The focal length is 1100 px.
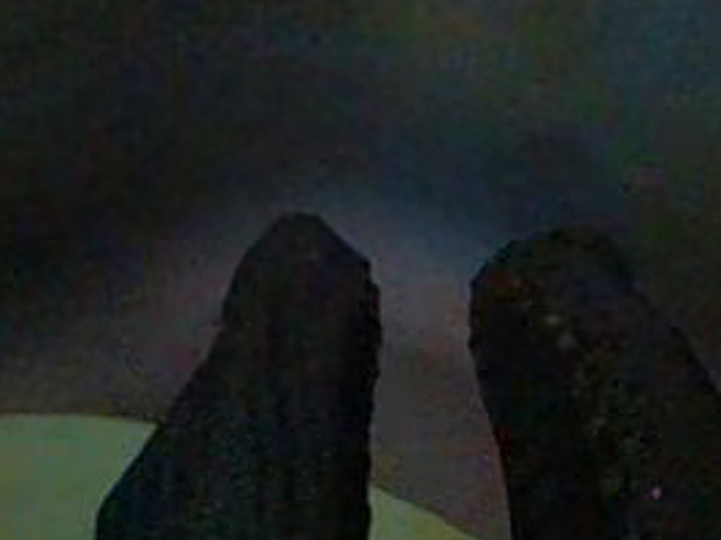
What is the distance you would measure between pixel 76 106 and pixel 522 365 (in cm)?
18.5

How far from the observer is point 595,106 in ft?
0.928

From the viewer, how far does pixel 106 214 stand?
274mm

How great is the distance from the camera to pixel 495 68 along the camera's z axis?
28.3 cm

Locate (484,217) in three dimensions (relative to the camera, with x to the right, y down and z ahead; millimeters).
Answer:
(35, -15, 306)

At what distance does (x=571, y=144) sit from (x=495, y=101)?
0.024m

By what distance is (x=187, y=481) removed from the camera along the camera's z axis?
0.068m

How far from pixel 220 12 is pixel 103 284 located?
77mm

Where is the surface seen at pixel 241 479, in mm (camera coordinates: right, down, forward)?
(-7, 13, 67)

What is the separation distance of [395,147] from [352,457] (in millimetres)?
231

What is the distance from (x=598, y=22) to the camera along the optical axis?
0.271 metres

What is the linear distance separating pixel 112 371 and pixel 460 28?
12.5cm

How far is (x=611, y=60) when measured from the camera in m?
0.275

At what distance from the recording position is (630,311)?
0.082 meters

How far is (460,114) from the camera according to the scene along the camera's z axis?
0.291 meters

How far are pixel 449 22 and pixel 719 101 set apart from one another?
0.231ft

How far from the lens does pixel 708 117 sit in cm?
27.4

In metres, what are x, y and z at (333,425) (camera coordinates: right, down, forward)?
(-0.002, 0.010, 0.073)
